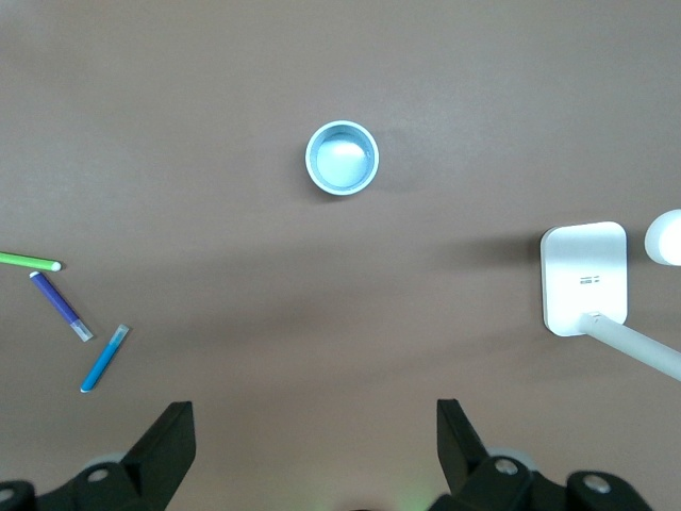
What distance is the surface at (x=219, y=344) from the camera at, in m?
0.654
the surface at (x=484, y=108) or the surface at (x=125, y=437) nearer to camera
surface at (x=484, y=108)
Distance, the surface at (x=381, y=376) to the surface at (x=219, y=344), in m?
0.262
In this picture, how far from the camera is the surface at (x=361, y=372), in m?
0.655
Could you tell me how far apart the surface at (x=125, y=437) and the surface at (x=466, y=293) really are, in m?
0.612
